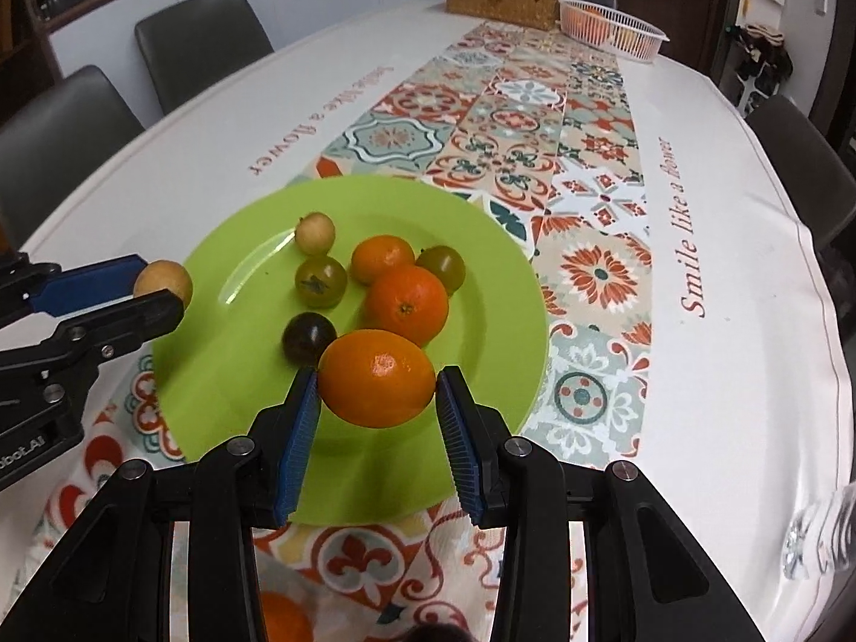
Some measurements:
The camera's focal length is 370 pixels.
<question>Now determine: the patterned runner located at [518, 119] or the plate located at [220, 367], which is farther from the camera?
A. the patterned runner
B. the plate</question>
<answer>A</answer>
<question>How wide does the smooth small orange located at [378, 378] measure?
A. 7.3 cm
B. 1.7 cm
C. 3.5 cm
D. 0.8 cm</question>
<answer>C</answer>
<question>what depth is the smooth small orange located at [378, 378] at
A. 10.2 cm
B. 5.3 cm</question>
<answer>A</answer>
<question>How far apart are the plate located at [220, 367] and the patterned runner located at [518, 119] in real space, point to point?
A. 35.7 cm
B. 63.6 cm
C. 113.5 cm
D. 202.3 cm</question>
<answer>A</answer>
